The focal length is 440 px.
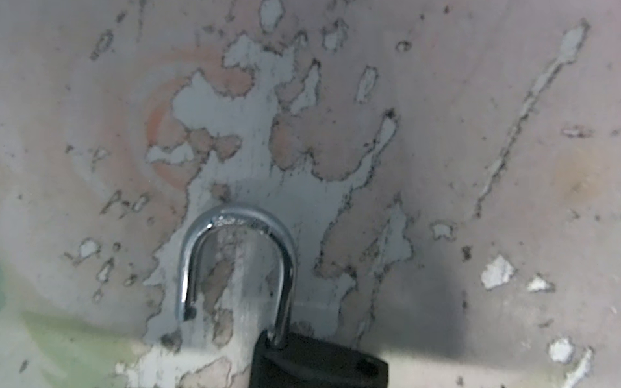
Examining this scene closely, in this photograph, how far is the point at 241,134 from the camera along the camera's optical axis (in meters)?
0.10

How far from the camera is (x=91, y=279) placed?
0.381 ft

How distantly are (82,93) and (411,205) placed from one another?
77 millimetres

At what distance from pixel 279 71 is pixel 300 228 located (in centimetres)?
3.4

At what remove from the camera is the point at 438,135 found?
0.09 metres

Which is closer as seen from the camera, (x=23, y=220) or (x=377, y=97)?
(x=377, y=97)

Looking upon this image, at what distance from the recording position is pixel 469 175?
94 millimetres

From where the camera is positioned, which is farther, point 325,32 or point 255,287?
point 255,287

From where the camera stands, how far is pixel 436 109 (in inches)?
3.58

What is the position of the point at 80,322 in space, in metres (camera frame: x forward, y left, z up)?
(0.121, 0.058, -0.030)

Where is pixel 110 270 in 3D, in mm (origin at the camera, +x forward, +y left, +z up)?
(114, 49, -17)

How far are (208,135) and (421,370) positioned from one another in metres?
0.07

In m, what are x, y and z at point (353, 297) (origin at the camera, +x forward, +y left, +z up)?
(0.107, -0.011, -0.023)

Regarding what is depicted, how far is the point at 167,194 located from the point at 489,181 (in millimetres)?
74

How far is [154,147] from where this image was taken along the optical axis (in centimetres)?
10.3

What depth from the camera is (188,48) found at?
0.310ft

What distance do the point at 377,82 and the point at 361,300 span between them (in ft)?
0.16

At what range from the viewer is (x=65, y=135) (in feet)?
0.34

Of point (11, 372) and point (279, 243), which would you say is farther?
point (11, 372)

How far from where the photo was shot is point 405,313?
107mm
